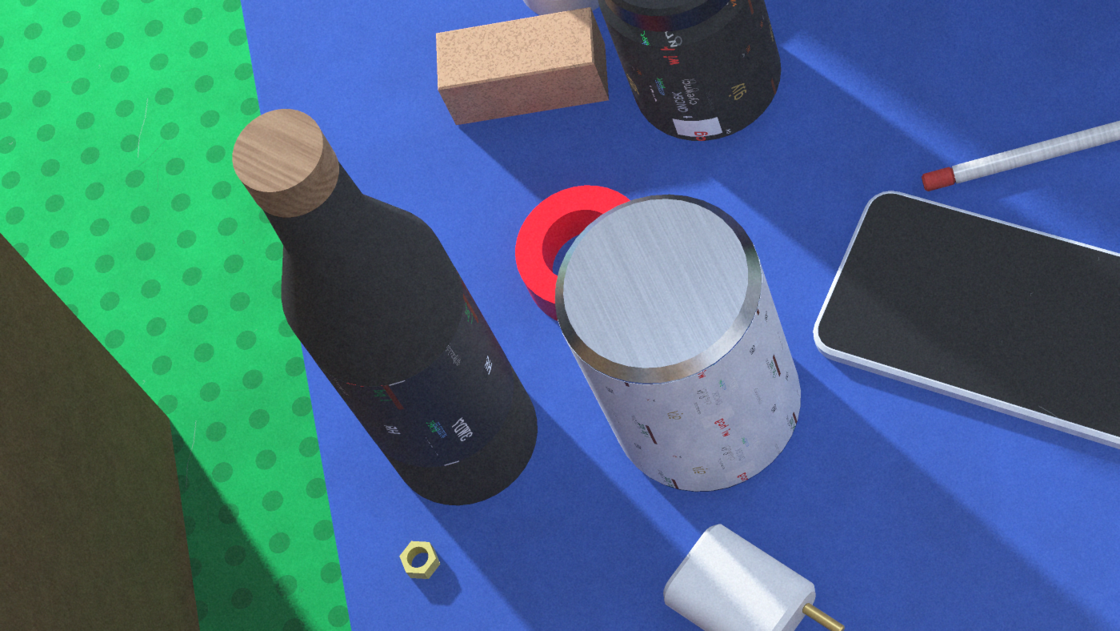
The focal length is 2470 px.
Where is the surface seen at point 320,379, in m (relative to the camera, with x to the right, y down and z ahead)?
(-0.098, 0.026, 1.007)

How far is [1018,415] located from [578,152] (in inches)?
8.60

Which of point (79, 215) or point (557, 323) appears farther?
point (79, 215)

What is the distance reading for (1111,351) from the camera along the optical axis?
927 mm

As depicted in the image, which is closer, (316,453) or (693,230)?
(693,230)

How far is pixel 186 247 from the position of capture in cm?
177.5

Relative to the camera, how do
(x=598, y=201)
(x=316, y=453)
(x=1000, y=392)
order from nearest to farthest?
(x=1000, y=392) < (x=598, y=201) < (x=316, y=453)

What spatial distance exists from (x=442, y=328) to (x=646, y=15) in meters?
0.16

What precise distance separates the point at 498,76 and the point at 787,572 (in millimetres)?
245

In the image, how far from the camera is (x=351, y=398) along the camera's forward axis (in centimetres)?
88.7

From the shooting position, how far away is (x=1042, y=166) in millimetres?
976

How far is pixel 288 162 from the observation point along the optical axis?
2.547 feet

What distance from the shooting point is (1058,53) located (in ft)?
3.27

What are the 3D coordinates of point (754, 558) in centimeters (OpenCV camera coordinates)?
(7.2, 9.0, 91.4)

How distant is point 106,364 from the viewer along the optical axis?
160.7 cm

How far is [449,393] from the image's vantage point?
88.9 centimetres

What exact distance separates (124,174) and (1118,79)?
990mm
